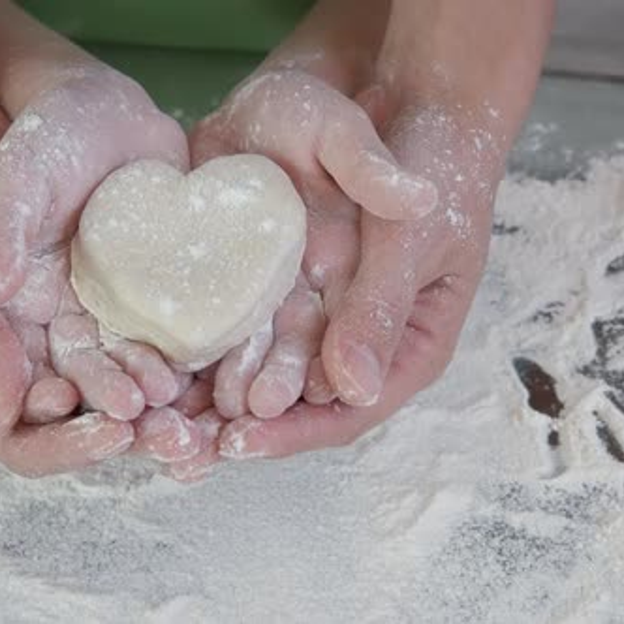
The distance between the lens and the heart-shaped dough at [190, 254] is 69.8 cm.
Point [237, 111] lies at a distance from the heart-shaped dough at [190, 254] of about 8.3 cm.
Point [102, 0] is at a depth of 93.8 cm.
